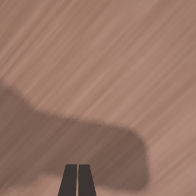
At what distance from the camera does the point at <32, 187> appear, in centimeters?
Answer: 14.5 centimeters
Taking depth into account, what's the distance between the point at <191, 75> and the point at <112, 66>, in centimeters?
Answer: 3.9 centimeters
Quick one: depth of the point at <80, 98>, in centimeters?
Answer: 13.9 centimeters
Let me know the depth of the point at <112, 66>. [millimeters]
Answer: 135 millimeters
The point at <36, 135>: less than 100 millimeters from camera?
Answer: nope
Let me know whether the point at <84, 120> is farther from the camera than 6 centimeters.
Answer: yep
